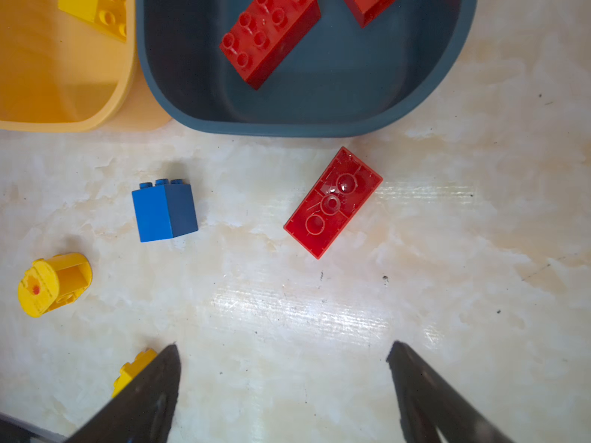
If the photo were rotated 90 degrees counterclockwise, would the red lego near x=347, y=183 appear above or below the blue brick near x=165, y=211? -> above
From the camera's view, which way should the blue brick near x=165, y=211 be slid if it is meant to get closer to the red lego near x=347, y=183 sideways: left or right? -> right
